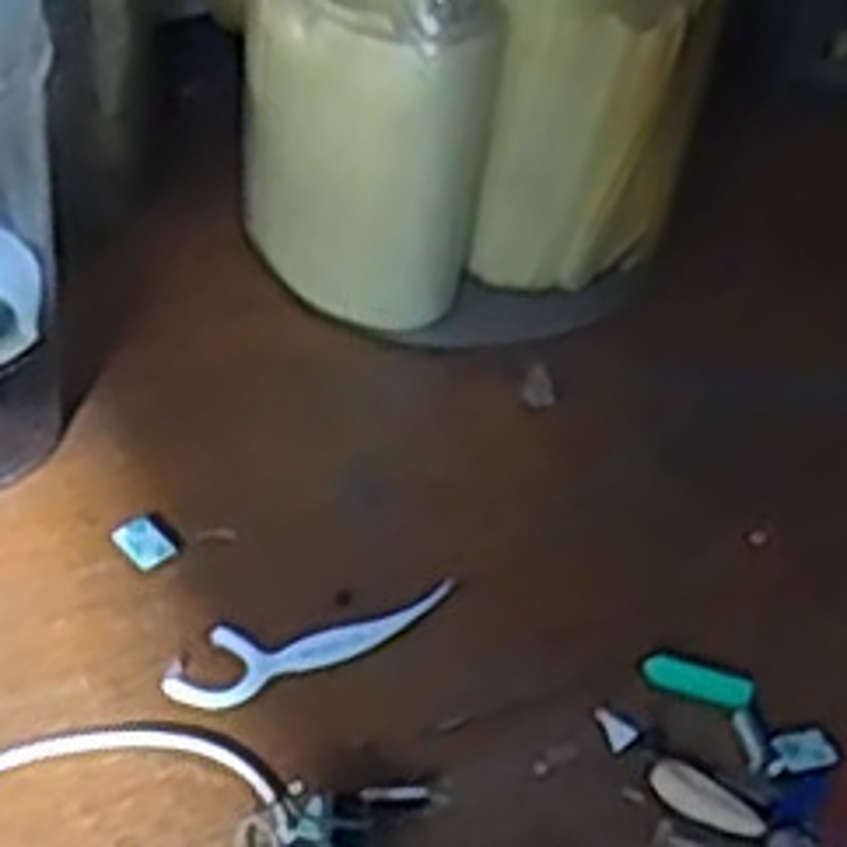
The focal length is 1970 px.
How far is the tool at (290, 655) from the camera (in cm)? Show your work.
Edges: (162, 694), (453, 579)
True size parallel to the image plane ≈ 7.4 cm
Apparent size = √((453 - 162)² + (694 - 579)²) = 313 px
Depth = focal length × true size / apparent size = 1970 × 7.4 / 313 = 46.6 cm
